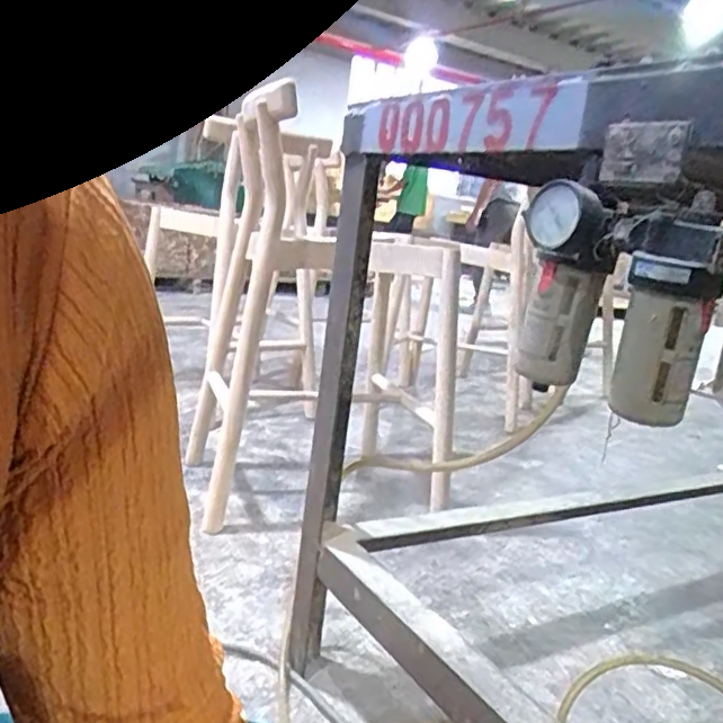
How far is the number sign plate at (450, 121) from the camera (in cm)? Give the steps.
Endpoints: (345, 122), (584, 112)
Physical size: about 22.2 cm
Apparent size = sqrt((584 - 345)^2 + (122 - 112)^2) = 239 px
Focal length: about 700 px
Distance from the camera = focal length * physical size / apparent size = 700 * 22.2 / 239 = 65.0 cm
